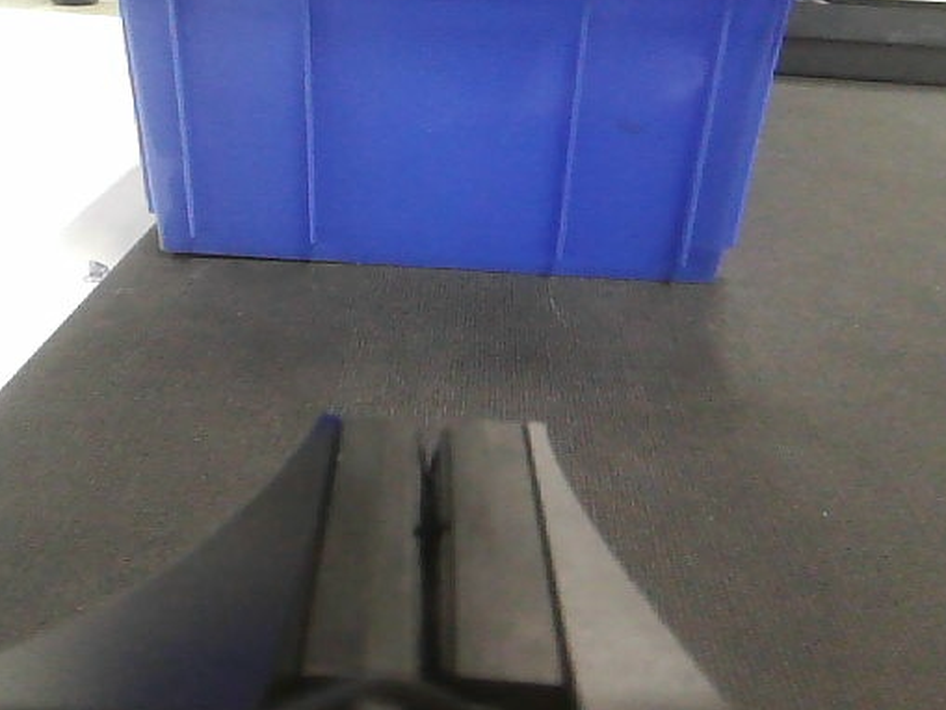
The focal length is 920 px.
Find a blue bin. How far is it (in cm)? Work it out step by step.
Position in the image: (450, 88)
Endpoints: (129, 65), (767, 101)
Size in pixels = sqrt((767 - 129)**2 + (101 - 65)**2) = 639 px
Real size ~ 32.6 cm
Distance = focal length * real size / size in pixels = 920 * 32.6 / 639 = 46.9 cm
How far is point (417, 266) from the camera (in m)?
0.512
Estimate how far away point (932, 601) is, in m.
0.294
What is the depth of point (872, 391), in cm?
41.1
